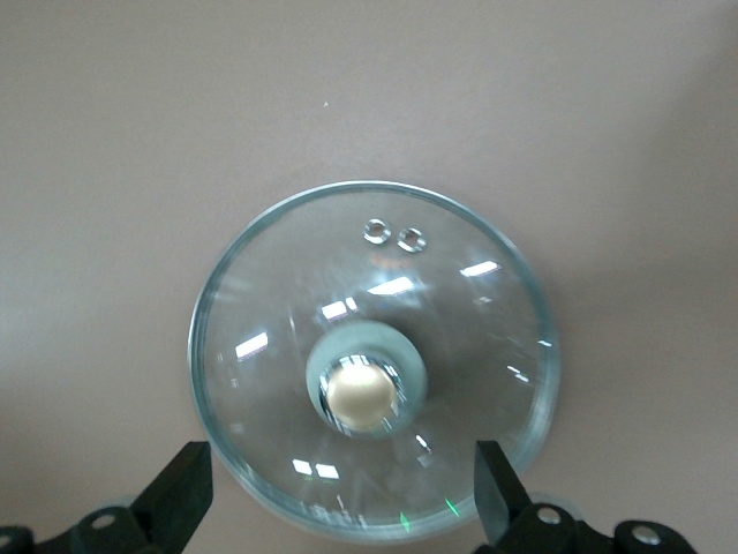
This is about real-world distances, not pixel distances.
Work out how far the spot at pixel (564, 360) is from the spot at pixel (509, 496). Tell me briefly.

Somewhere around 195 millimetres.

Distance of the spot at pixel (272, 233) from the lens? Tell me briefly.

Approximately 288 millimetres.

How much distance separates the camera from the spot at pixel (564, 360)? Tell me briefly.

289 millimetres, roughly.

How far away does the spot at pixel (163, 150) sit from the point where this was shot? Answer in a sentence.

The spot at pixel (163, 150) sits about 287 millimetres away.

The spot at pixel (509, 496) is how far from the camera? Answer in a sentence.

Its depth is about 115 millimetres.

